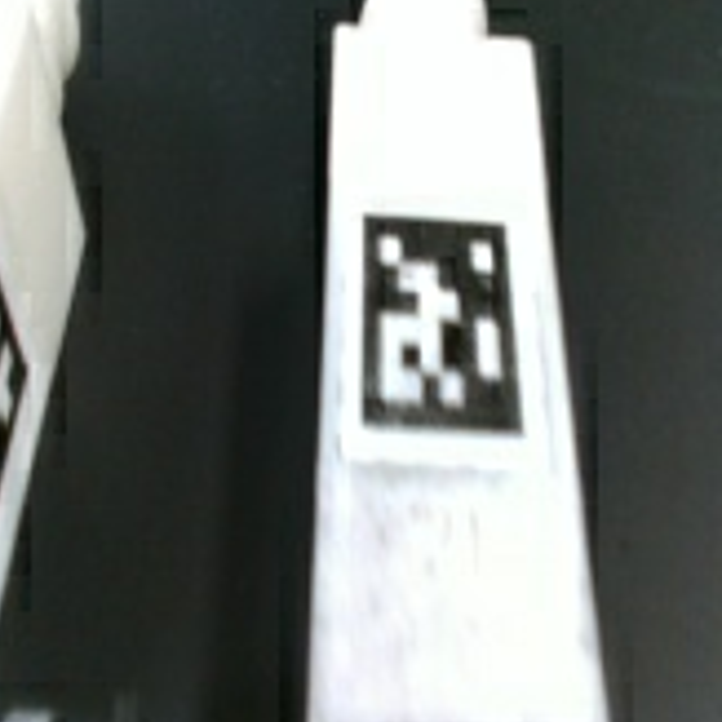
| est. distance the point at (533, 644) to the point at (161, 622) (inches) | 2.3 |
| pixel of the white leg | (445, 414) |
